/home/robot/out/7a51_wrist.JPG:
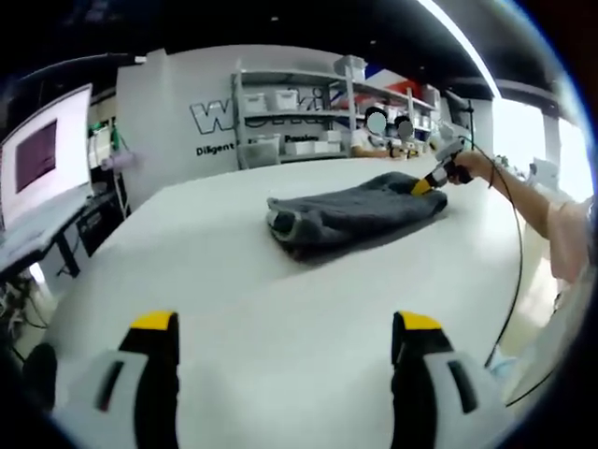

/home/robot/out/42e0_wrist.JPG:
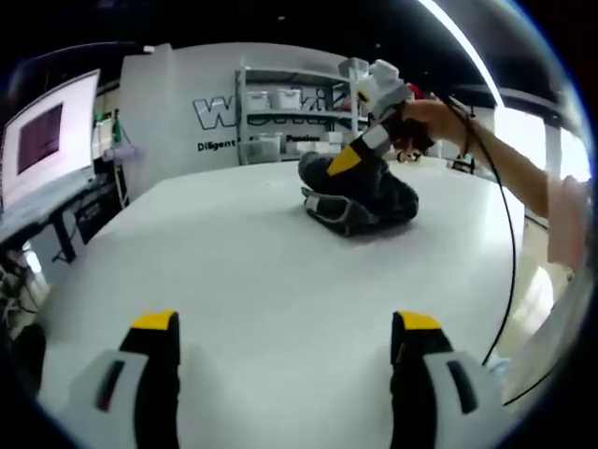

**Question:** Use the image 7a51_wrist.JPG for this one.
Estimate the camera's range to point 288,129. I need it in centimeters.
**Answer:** Roughly 266.9 centimeters.

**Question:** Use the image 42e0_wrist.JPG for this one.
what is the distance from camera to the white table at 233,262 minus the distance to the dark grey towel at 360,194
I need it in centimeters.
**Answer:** Roughly -4.0 centimeters.

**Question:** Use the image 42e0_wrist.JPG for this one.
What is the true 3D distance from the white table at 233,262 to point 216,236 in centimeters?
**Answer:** Roughly 8.1 centimeters.

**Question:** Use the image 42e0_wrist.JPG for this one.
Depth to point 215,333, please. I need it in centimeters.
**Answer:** Roughly 12.7 centimeters.

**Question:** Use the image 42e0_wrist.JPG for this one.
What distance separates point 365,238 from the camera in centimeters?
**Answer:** Roughly 26.0 centimeters.

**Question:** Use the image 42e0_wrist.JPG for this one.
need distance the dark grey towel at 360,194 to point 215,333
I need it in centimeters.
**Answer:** Roughly 23.8 centimeters.

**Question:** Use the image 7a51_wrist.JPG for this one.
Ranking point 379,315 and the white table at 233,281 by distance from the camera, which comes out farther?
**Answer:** The white table at 233,281.

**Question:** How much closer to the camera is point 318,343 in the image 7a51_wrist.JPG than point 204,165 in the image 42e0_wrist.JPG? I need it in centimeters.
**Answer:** 224.0 centimeters.

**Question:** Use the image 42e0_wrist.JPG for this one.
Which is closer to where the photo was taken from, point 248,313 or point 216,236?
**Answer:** Point 248,313.

